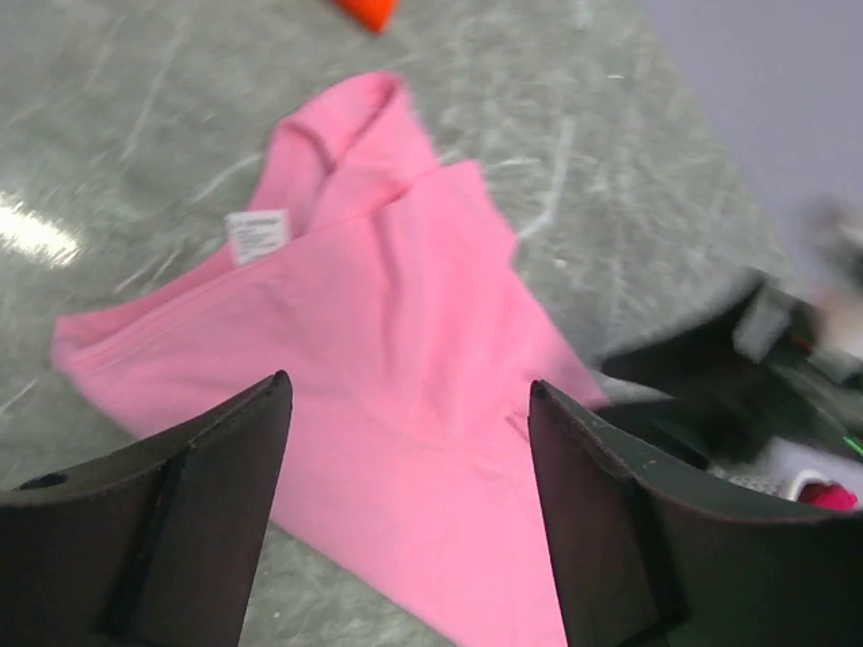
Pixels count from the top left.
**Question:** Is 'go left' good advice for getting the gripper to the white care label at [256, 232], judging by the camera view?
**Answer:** yes

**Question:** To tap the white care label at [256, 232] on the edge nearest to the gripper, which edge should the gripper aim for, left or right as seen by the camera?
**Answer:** right

